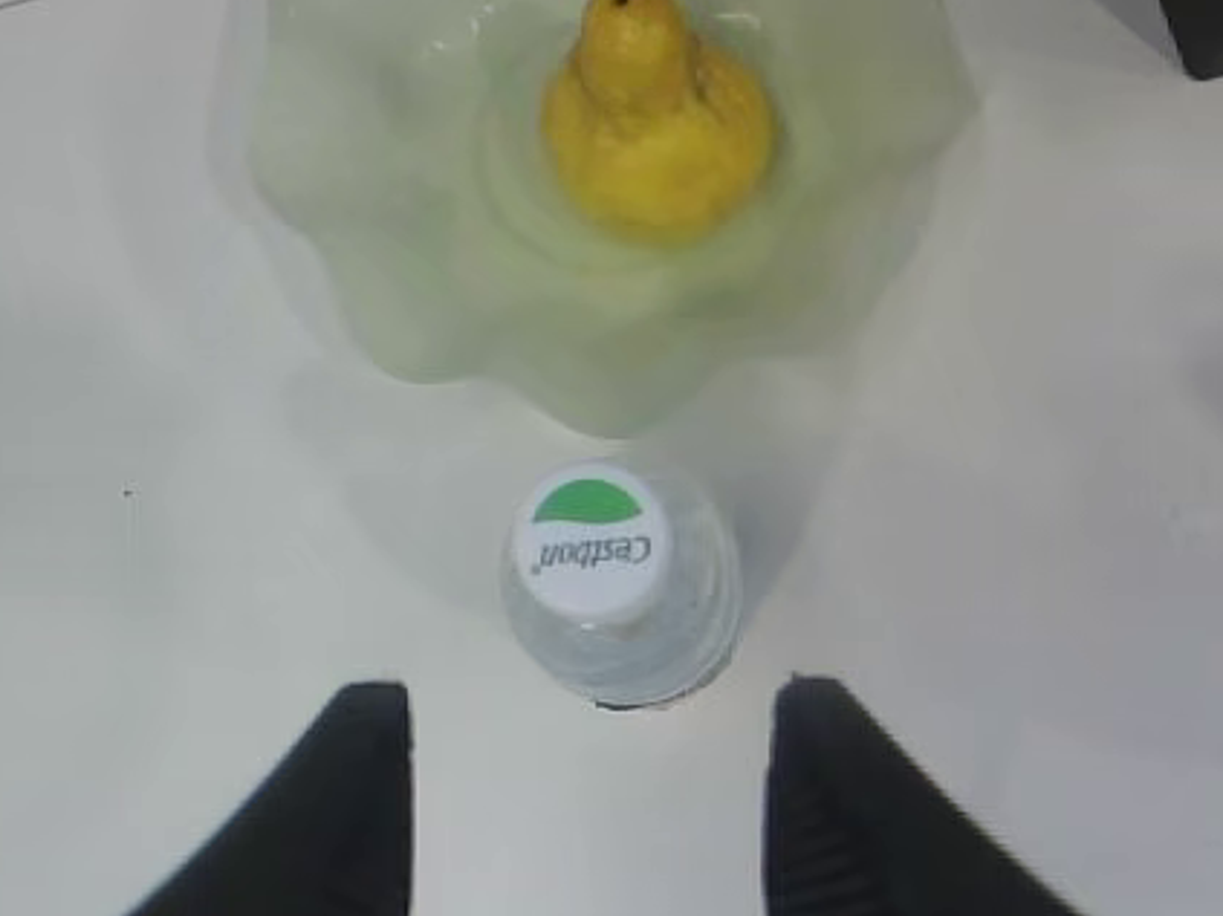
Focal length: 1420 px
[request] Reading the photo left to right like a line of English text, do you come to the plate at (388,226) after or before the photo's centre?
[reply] before
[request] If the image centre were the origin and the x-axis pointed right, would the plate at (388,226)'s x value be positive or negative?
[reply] negative
